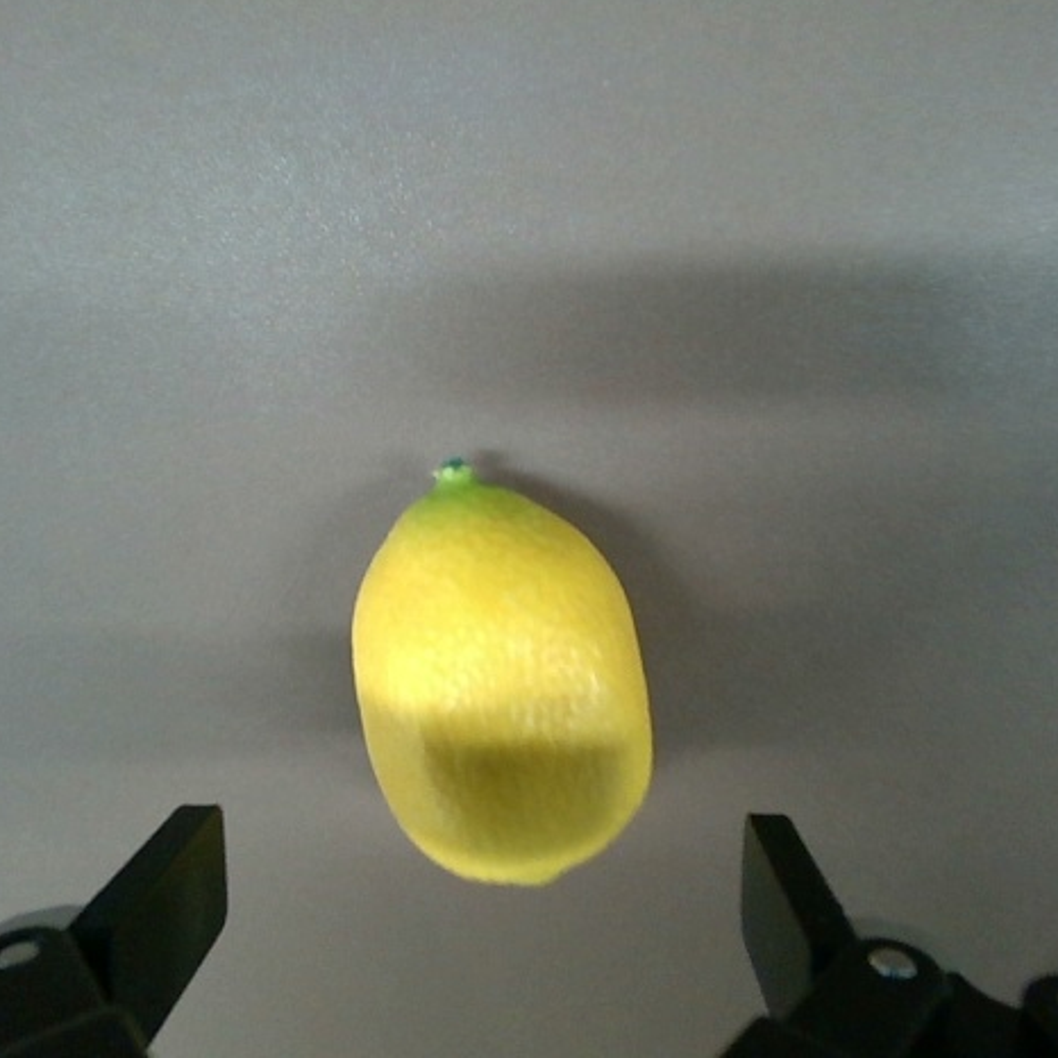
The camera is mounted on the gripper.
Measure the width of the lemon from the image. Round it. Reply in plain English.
I'd estimate 0.06 m.

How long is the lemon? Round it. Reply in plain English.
Somewhere around 0.09 m.

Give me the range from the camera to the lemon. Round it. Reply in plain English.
I'd say 0.17 m.

